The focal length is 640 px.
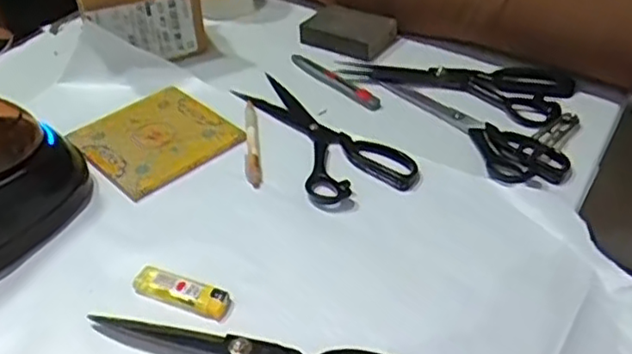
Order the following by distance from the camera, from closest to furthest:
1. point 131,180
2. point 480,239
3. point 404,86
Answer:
point 480,239, point 131,180, point 404,86

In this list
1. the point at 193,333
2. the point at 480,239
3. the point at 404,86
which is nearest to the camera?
the point at 193,333

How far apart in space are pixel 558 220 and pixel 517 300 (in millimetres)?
80

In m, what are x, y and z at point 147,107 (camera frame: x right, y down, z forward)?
(-0.176, -0.073, 0.674)

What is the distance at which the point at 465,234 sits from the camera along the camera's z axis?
0.525 m

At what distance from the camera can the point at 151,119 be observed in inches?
25.77

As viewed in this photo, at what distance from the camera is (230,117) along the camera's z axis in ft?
2.170

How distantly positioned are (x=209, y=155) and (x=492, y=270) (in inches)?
11.03

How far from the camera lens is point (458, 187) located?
1.859ft

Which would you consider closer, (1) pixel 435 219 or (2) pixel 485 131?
(1) pixel 435 219

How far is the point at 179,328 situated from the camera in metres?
0.455

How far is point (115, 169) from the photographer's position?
59.5 cm

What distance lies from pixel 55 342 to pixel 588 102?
537mm

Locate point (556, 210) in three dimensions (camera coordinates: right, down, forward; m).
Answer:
(0.194, 0.027, 0.519)

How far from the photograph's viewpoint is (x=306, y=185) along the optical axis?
22.36 inches

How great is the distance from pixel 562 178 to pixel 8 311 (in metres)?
0.473

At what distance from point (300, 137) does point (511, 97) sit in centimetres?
22.1

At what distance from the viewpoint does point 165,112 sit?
0.663 metres

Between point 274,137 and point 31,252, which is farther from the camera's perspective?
point 274,137

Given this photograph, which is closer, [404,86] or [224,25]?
[404,86]

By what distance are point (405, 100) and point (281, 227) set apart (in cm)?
22.2

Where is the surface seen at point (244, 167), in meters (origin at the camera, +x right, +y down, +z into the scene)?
(-0.066, -0.008, 0.593)

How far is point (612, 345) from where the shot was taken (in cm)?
45.6
